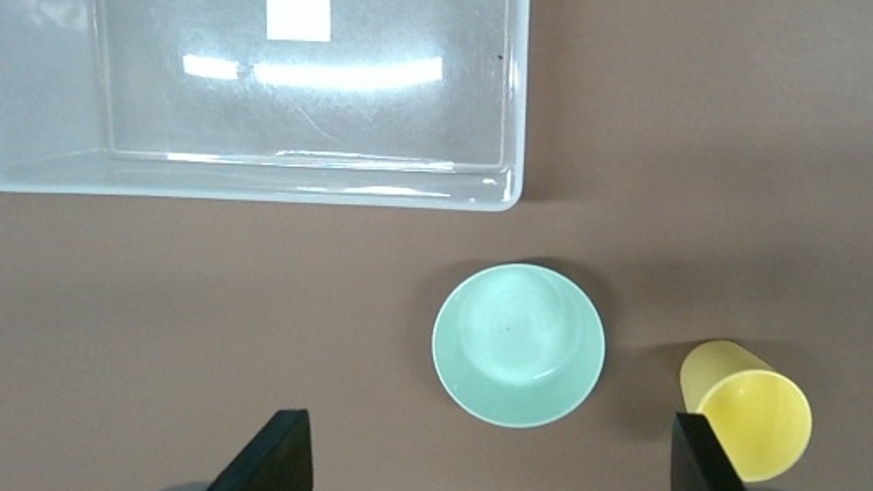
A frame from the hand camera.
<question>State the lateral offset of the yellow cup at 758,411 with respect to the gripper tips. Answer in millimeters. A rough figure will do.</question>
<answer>173 mm to the right</answer>
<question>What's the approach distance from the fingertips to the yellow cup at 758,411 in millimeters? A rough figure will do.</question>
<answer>283 mm</answer>
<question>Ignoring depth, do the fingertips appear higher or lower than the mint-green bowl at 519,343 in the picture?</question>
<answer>lower</answer>
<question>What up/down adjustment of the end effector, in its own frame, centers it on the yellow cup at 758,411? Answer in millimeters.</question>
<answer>106 mm down</answer>
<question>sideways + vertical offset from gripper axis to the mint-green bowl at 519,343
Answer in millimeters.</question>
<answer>1 mm to the right, 66 mm down</answer>
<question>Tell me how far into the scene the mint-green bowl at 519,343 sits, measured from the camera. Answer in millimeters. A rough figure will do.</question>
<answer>484 mm</answer>
